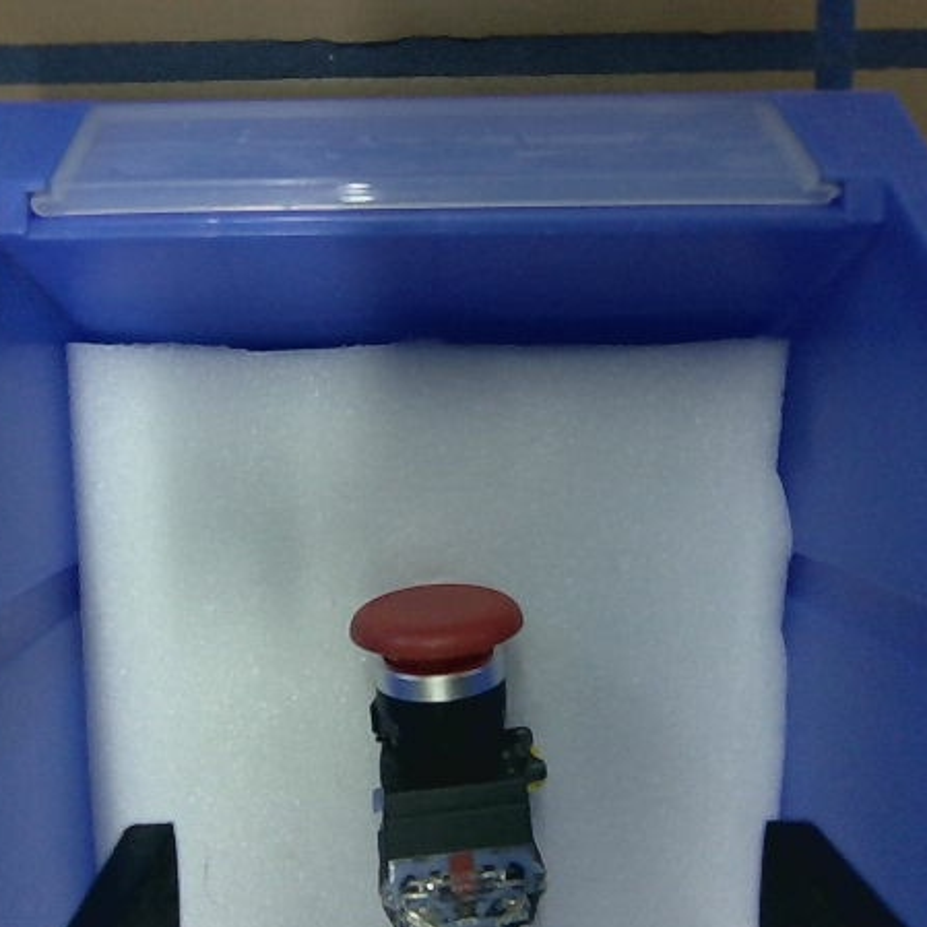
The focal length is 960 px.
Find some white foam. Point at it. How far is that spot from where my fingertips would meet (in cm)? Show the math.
Where the fingertips would meet: pixel (478, 842), depth ~ 16.0 cm
White foam: pixel (263, 494), depth ~ 22.9 cm
Ahead = object depth - fingertip depth = 22.9 - 16.0 = 6.9 cm
Right of the fingertips ~ -4.6 cm
Down from the fingertips ~ -5.9 cm
Distance = sqrt(ahead**2 + right**2 + down**2) = sqrt(6.9**2 + (-4.6)**2 + (-5.9)**2) = 10.2 cm
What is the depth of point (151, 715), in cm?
23.5
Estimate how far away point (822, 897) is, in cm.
12.4
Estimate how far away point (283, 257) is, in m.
0.196
